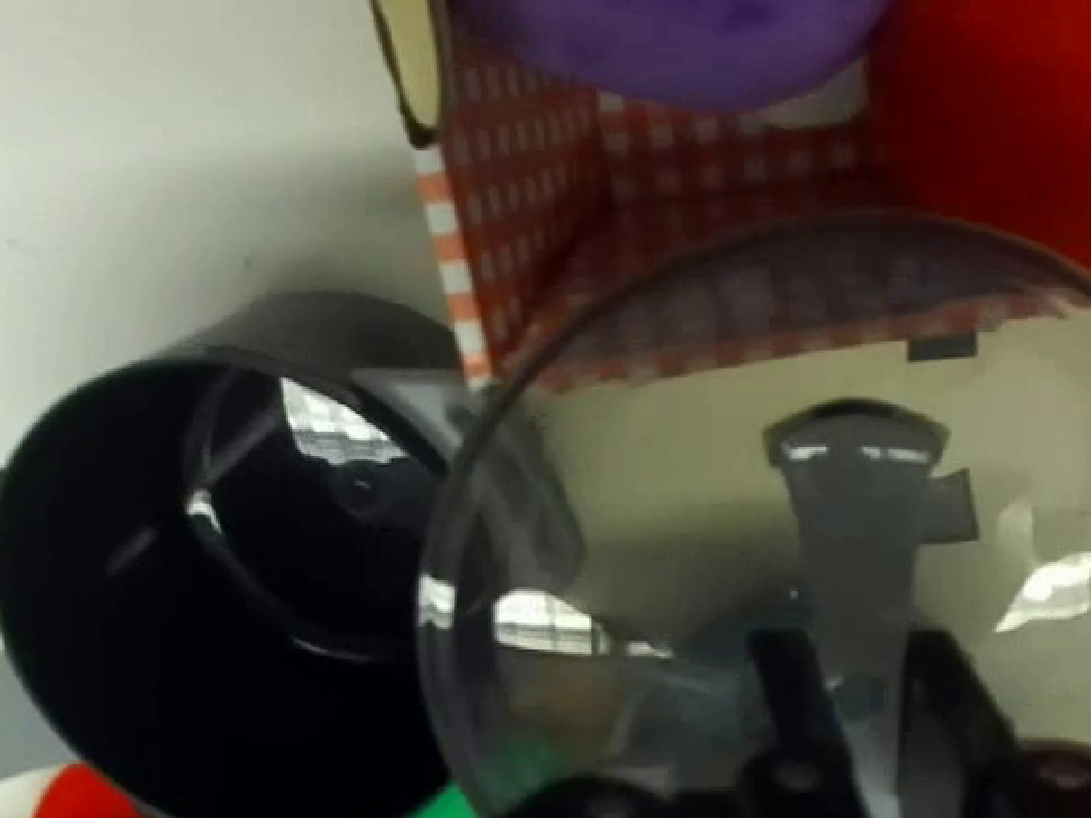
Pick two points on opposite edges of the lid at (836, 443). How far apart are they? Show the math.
Real size ≈ 6.5 cm
Edge pixels: (832, 220), (842, 710)
Size in the image = sqrt((842 - 832)^2 + (710 - 220)^2) = 490 px
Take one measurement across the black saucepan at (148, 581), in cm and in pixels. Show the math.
Real size ≈ 10.2 cm
Edge pixels: (139, 806), (158, 354)
Size in the image = sqrt((158 - 139)^2 + (806 - 354)^2) = 452 px
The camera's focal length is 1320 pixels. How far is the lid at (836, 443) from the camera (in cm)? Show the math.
Depth = focal length * real size / size in the image = 1320 * 6.5 / 490 = 17.5 cm
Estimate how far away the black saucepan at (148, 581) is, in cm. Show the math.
Depth = focal length * real size / size in the image = 1320 * 10.2 / 452 = 29.8 cm
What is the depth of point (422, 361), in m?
0.291
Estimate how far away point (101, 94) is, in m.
0.323
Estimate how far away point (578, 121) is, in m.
0.299
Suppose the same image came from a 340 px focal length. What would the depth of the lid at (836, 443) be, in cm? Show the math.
Depth = focal length * real size / size in the image = 340 * 6.5 / 490 = 4.5 cm
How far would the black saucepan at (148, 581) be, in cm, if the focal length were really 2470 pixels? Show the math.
Depth = focal length * real size / size in the image = 2470 * 10.2 / 452 = 55.7 cm
